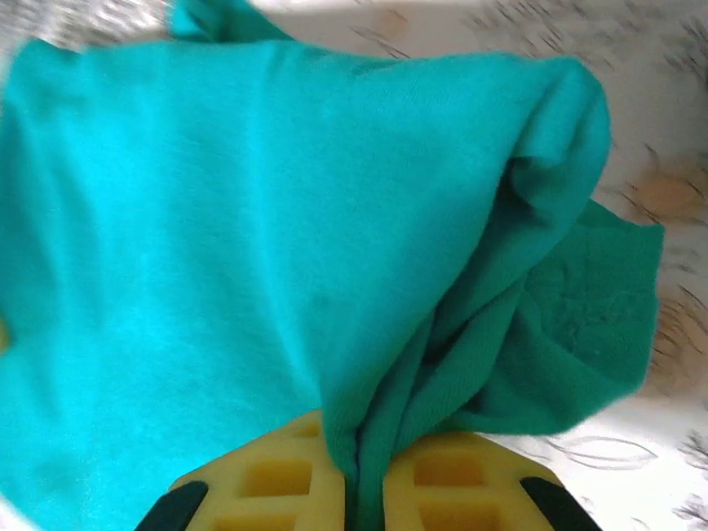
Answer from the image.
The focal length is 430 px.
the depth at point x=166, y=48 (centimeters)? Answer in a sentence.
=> Measured from the camera, point x=166, y=48 is 13.2 centimeters away.
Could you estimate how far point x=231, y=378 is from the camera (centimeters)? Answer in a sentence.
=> The camera sees point x=231, y=378 at a depth of 11.4 centimeters.
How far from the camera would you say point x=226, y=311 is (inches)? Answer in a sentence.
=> The distance from the camera to point x=226, y=311 is 4.6 inches.
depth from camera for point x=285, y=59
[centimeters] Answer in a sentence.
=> The distance between the lens and point x=285, y=59 is 11.0 centimeters.
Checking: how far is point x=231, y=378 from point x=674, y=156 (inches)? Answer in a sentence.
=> Measured point to point, point x=231, y=378 and point x=674, y=156 are 4.9 inches apart.
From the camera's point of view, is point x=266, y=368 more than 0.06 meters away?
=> Yes
